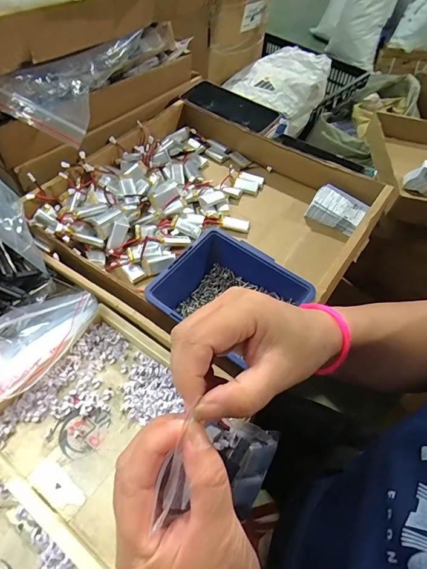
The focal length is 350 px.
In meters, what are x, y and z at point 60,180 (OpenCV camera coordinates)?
(-0.202, -0.138, 0.463)

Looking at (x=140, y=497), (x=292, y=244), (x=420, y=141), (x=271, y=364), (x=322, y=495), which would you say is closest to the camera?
(x=140, y=497)

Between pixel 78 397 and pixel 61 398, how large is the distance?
0.016 meters

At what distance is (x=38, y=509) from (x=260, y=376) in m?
0.220

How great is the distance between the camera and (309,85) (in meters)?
1.228

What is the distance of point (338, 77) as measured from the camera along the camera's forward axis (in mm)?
1672

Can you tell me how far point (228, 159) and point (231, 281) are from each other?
0.265 m

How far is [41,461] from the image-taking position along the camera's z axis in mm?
307

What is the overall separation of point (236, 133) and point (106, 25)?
0.756ft

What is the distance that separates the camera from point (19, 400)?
0.331 metres

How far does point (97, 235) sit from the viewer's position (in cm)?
44.4

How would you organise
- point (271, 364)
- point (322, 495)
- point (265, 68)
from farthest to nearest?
point (265, 68)
point (322, 495)
point (271, 364)

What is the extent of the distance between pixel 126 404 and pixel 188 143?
44.6cm

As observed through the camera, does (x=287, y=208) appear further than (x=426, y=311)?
Yes

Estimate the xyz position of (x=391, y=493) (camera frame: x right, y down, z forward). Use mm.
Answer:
(115, 135, 226)

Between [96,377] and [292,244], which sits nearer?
[96,377]

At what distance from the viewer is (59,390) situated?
34.2 cm

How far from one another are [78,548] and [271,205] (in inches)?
18.05

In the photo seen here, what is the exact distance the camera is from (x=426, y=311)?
0.312 metres

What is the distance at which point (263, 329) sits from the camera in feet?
0.650

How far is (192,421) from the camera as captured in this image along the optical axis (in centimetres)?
18.3

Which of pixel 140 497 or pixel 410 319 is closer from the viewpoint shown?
pixel 140 497

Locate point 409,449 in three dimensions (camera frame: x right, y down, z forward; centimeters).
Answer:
(13.1, 11.1, 23.5)
